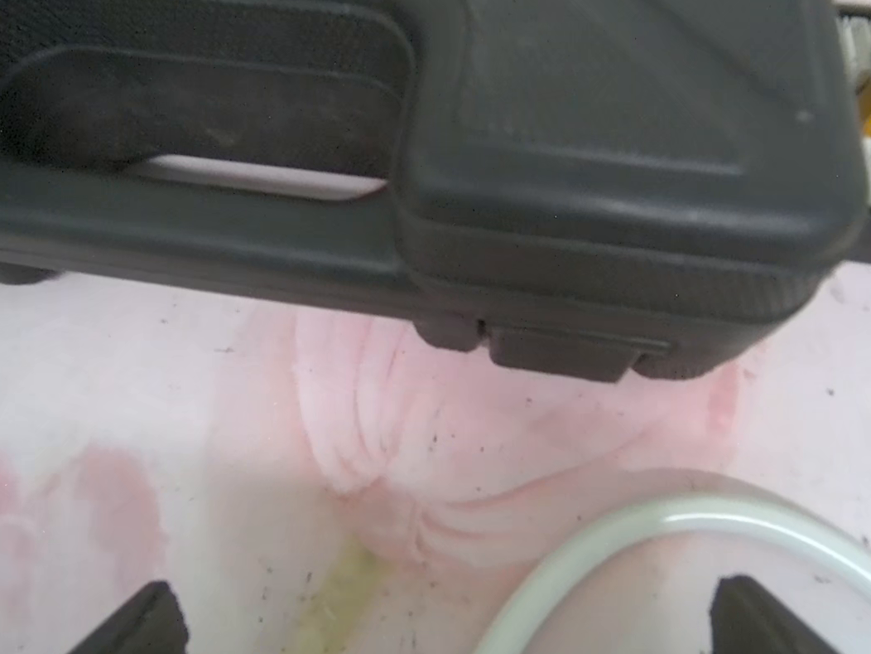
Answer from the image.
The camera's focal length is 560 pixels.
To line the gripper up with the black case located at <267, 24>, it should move 3.4 cm left and 8.3 cm up.
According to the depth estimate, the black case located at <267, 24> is 10.4 cm from the camera.
